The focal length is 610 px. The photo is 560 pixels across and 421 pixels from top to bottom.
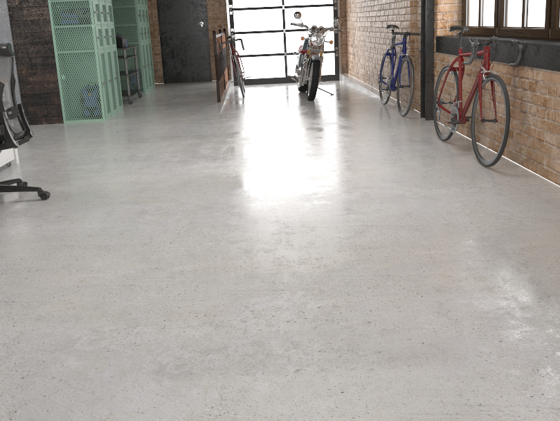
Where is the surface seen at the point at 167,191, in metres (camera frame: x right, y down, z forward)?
(-0.80, -0.14, 4.39)

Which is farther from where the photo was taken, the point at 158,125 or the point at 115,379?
the point at 158,125

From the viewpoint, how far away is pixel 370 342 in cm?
225

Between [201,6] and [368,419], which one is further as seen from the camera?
[201,6]

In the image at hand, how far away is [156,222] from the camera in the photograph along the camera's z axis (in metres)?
3.72

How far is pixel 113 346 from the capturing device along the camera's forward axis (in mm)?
2332

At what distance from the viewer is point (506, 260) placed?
2896 millimetres

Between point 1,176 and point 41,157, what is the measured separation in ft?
2.43

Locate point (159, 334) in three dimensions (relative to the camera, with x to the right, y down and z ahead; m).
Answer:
(-0.46, 0.47, 2.40)

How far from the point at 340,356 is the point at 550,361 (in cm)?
70

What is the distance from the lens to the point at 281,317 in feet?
8.12

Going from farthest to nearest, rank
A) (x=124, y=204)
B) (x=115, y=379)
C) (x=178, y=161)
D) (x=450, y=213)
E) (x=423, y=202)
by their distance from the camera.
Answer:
(x=178, y=161) > (x=124, y=204) > (x=423, y=202) > (x=450, y=213) > (x=115, y=379)

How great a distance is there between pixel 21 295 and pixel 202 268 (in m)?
0.81

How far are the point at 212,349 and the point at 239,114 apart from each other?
19.1 ft

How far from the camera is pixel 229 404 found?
195 cm

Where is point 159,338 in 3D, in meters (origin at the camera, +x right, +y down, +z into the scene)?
(-0.45, 0.48, 2.37)

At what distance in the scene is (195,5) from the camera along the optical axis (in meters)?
12.2

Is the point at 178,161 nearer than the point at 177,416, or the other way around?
the point at 177,416

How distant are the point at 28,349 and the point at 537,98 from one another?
3.54 meters

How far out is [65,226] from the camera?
374 centimetres

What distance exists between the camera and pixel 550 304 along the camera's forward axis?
2.46m

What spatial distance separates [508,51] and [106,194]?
3.19m

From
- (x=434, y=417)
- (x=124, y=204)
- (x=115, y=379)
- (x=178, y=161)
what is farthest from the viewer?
(x=178, y=161)
